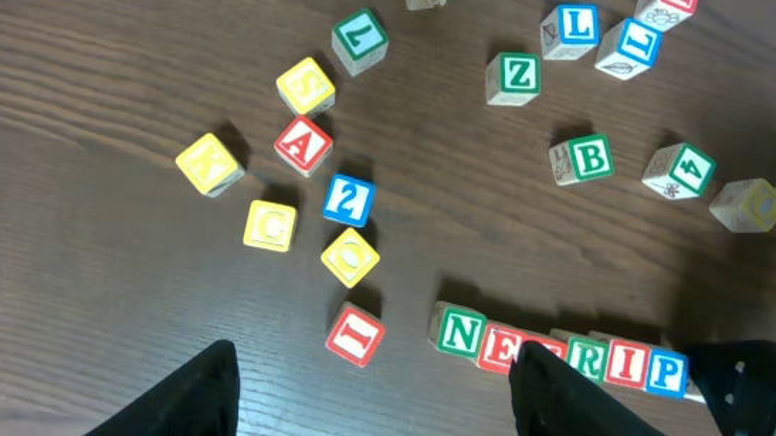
Input: For the red-framed cube seen at (304, 145) to switch to the other side of the gripper, must it move right or left in the camera's view?
Output: right
Input: Gripper shoves the red-framed cube seen at (304, 145) sideways, camera view: which way does it go, left or right?
Output: left
Input: If your eyes travel down the frame, which of the yellow-faced block seen at (351, 259) or the red-framed cube seen at (304, 145) is the final one they meet?
Output: the yellow-faced block
Input: If I crop the image to keep only what lies left of the gripper, will the yellowish block seen at (304, 84) still be in the crop?
Output: yes
